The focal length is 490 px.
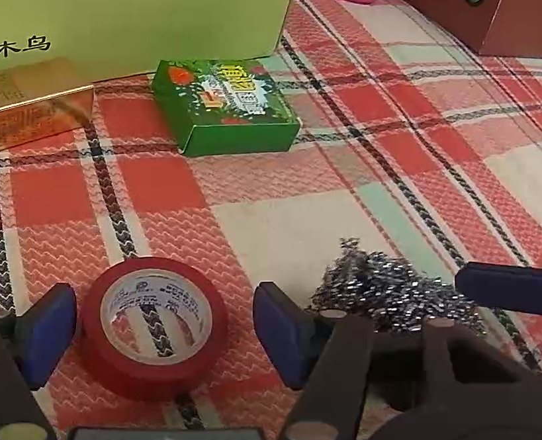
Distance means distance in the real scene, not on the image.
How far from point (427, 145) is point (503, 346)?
0.476 feet

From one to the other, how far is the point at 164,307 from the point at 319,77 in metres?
0.22

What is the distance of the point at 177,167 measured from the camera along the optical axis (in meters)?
0.23

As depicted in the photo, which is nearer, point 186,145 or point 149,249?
point 149,249

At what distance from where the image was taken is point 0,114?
0.19 meters

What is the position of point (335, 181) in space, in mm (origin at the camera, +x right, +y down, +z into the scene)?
(34, -19, 254)

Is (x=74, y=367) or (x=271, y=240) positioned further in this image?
(x=271, y=240)

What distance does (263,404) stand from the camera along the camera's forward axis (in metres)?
0.16

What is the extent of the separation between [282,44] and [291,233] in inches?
7.03

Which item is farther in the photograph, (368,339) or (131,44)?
(131,44)

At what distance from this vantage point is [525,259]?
256 millimetres

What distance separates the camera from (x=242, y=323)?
0.586ft

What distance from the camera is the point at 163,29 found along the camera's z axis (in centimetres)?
25.2

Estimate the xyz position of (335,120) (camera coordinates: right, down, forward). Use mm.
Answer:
(40, -59, 296)

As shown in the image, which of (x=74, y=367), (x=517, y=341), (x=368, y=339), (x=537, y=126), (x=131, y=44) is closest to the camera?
(x=368, y=339)

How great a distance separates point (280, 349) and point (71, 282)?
0.09m

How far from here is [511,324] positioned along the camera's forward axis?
0.712 ft

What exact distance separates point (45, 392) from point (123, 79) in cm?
18.4

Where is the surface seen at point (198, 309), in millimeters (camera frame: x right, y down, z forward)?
(-22, 29, 155)

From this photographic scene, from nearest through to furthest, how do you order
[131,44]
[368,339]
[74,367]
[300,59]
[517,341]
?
1. [368,339]
2. [74,367]
3. [517,341]
4. [131,44]
5. [300,59]

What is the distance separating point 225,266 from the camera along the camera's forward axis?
19.5 cm

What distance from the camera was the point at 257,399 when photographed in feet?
0.52

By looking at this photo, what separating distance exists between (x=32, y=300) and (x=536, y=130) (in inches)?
15.47
